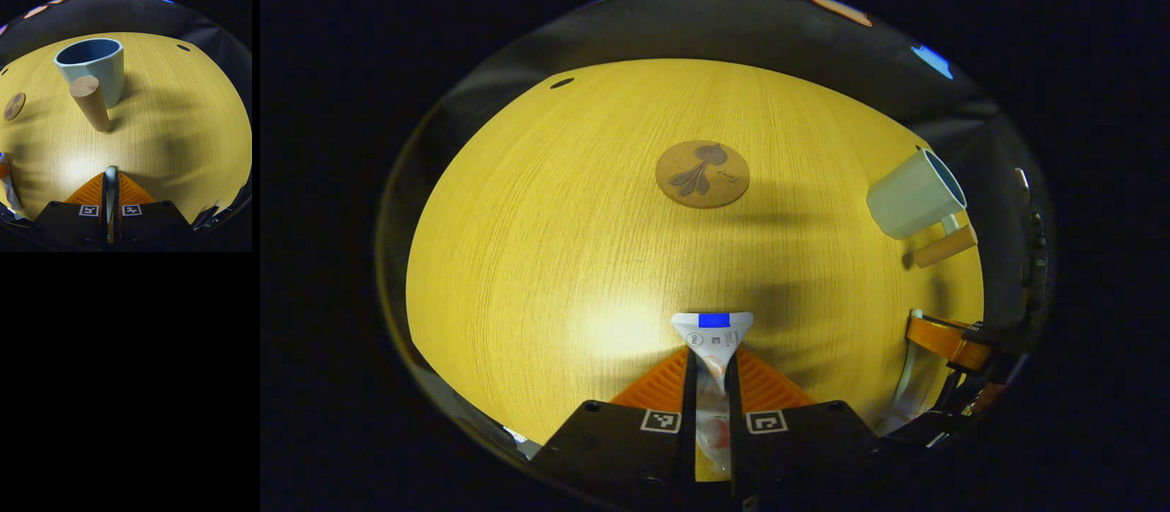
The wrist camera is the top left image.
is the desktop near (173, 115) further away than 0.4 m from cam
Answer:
No.
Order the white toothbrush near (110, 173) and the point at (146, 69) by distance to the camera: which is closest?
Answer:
white toothbrush near (110, 173)
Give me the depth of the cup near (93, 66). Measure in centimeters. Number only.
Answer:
8.3
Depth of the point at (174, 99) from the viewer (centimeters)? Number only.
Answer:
18.0
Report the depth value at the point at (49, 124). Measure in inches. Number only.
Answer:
6.2
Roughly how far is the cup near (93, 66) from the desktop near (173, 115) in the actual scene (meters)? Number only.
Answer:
0.140
